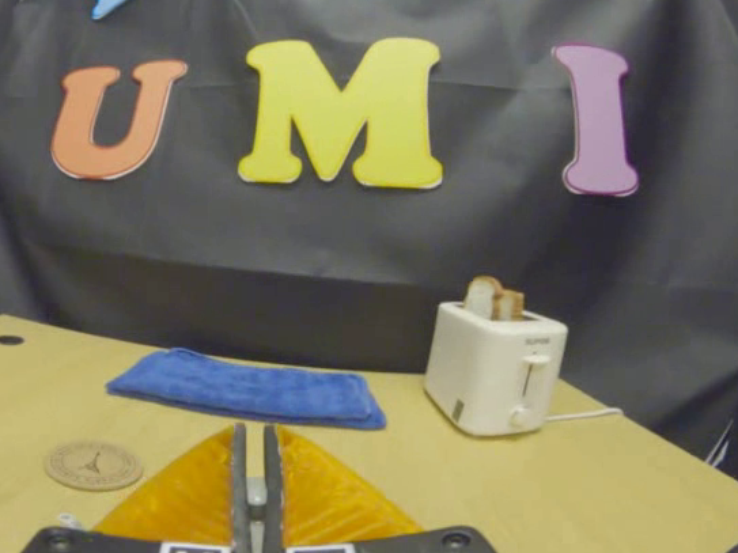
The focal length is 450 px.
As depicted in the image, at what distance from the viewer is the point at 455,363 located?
59.4 centimetres

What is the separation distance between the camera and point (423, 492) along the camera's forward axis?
0.39 metres

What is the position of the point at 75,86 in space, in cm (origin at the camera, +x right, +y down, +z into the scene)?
(-67.1, -51.0, 76.6)

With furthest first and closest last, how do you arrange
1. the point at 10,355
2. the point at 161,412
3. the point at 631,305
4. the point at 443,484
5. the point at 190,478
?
the point at 631,305, the point at 10,355, the point at 161,412, the point at 443,484, the point at 190,478

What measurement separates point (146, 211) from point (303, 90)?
0.41 metres

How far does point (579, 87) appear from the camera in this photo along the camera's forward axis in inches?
25.86

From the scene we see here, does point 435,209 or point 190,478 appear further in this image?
point 435,209

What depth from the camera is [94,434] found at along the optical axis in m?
0.39

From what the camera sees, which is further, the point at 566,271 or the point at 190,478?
the point at 566,271

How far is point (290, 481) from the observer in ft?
0.36

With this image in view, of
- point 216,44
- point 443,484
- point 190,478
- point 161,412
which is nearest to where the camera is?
point 190,478

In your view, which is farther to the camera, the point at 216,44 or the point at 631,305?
the point at 216,44

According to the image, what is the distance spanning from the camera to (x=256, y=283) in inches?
29.19

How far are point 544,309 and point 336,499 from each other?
28.04 inches

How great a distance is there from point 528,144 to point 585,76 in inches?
7.89

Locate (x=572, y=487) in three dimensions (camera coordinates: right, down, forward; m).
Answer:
(0.237, 0.257, 0.384)

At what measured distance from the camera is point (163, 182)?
0.75 m

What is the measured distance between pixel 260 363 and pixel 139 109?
2.112 feet

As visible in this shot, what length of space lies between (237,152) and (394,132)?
293 millimetres

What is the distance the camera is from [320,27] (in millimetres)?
743

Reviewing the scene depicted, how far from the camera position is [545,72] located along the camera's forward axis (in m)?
0.68

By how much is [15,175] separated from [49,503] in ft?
2.87

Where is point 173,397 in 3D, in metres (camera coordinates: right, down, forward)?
(-0.247, 0.188, 0.516)
